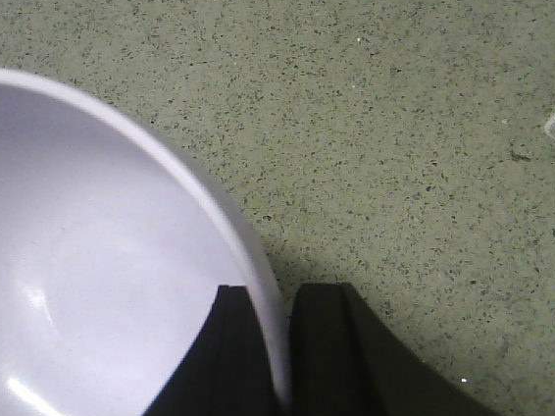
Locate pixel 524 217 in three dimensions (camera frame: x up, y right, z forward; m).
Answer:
(-0.005, 0.147, 0.290)

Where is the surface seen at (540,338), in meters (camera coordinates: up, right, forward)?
(-0.072, 0.145, 0.271)

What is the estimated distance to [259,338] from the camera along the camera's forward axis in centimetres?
9.0

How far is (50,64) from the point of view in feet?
1.124

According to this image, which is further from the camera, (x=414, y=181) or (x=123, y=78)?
(x=123, y=78)

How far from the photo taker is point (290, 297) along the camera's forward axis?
0.925 feet

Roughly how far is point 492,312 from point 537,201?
7.4cm

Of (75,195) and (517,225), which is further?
(517,225)

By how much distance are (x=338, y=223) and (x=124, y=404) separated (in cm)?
17.6

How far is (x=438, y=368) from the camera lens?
26.6 cm

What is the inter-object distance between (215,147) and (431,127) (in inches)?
5.62

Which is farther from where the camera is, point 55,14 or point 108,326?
point 55,14

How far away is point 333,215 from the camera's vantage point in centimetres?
29.8

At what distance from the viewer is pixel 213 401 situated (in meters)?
0.074

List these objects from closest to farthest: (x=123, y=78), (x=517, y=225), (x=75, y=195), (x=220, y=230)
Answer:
(x=220, y=230)
(x=75, y=195)
(x=517, y=225)
(x=123, y=78)

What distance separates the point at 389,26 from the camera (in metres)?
0.349

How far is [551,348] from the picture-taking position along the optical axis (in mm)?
269

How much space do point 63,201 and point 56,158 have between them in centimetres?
1.7

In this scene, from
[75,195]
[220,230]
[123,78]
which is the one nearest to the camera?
[220,230]

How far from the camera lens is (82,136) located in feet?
0.405

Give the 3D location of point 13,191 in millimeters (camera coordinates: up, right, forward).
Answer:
(5, -76, 142)

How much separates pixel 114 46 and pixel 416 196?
235 millimetres

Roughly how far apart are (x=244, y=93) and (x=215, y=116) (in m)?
0.026
